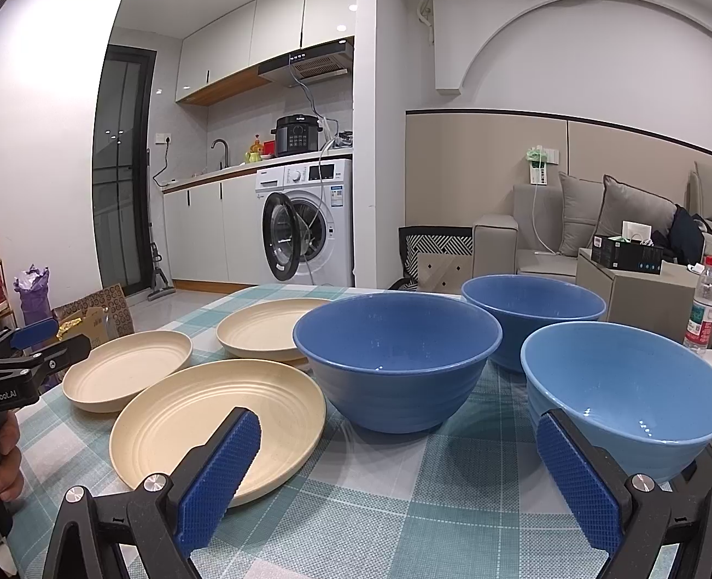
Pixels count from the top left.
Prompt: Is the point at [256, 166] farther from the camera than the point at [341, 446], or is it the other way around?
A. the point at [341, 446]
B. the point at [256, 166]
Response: B. the point at [256, 166]

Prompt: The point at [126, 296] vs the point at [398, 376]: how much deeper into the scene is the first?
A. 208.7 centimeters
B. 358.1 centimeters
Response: A. 208.7 centimeters

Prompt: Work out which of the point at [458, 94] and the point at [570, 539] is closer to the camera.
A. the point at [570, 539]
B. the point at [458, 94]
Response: A. the point at [570, 539]

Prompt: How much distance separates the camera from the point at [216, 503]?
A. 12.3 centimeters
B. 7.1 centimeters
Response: B. 7.1 centimeters

